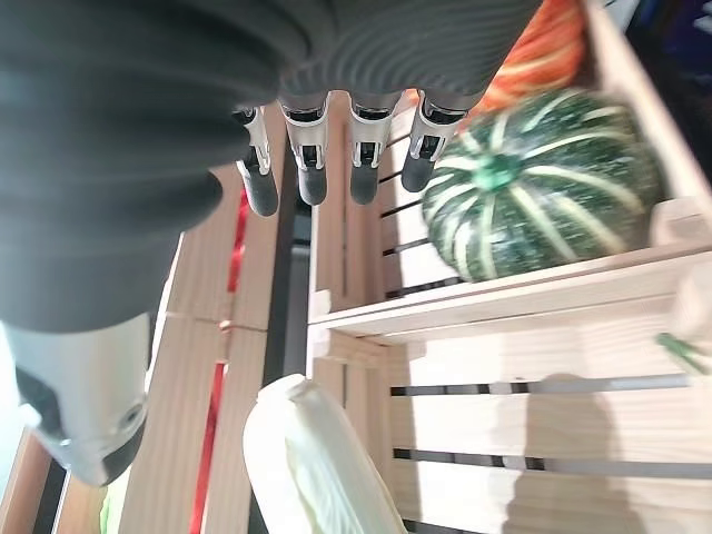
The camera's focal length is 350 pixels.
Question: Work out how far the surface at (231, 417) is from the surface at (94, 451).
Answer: 343 mm

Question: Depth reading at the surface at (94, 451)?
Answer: 81 mm

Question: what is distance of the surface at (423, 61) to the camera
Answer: 77 mm

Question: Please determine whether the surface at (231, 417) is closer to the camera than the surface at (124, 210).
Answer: no

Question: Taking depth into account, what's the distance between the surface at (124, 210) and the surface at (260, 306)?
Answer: 409 mm

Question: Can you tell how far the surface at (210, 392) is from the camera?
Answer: 392 mm

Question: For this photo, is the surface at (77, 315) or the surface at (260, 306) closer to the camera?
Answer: the surface at (77, 315)

